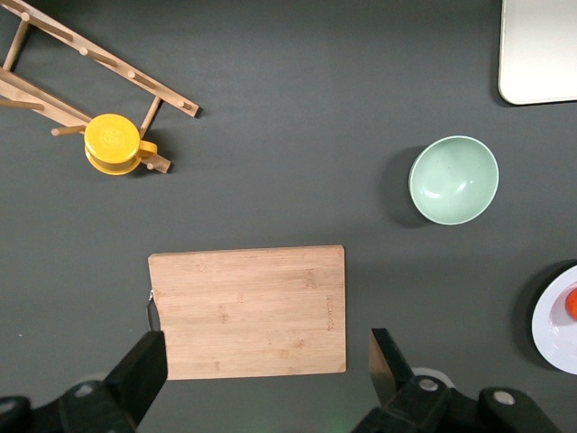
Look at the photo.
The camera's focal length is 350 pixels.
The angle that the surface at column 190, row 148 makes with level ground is 0 degrees.
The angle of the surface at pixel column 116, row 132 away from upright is 60 degrees.
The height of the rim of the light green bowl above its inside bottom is 39 mm.
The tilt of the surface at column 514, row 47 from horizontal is 1 degree.
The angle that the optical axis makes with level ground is 79 degrees.
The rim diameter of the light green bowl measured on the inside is 123 mm.
